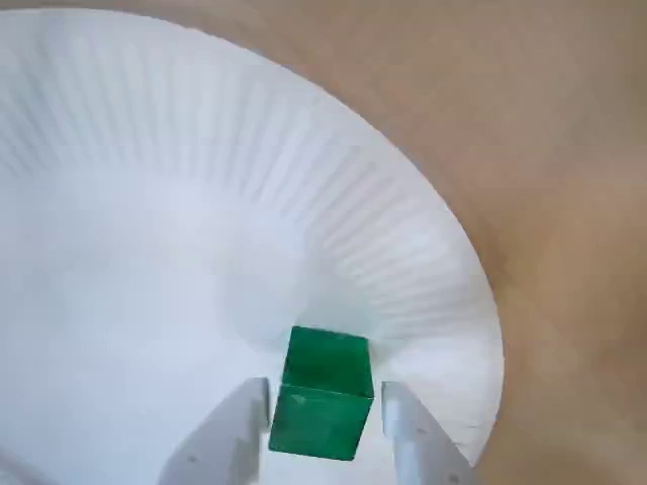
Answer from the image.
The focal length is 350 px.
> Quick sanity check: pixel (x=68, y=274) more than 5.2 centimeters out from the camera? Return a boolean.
True
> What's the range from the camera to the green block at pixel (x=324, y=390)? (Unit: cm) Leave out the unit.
9.6
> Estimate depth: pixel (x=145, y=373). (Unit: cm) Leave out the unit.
12.0
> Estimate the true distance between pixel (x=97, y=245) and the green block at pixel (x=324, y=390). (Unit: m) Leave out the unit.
0.076
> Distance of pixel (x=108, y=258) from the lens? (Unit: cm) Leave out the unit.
10.1
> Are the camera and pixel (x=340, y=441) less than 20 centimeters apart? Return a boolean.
True
